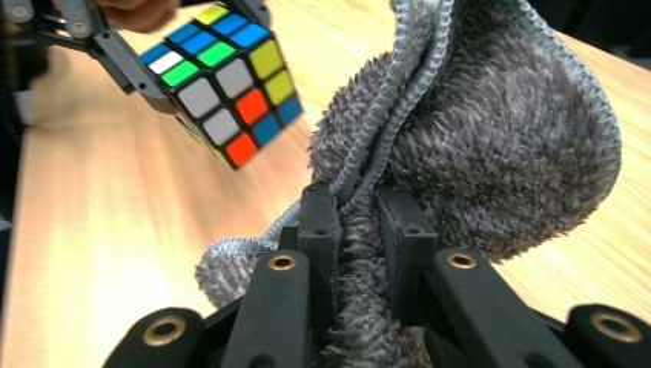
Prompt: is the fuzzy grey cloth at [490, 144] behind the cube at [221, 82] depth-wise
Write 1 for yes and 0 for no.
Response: 0

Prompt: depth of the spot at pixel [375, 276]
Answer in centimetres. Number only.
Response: 8.3

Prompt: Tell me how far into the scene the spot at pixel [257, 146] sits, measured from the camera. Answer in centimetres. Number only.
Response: 18.2

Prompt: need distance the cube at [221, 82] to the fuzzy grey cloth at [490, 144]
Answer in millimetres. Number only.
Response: 117

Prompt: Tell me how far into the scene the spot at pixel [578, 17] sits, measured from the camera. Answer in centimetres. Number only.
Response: 124.2

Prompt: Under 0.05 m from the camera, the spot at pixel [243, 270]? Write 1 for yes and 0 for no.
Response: 0

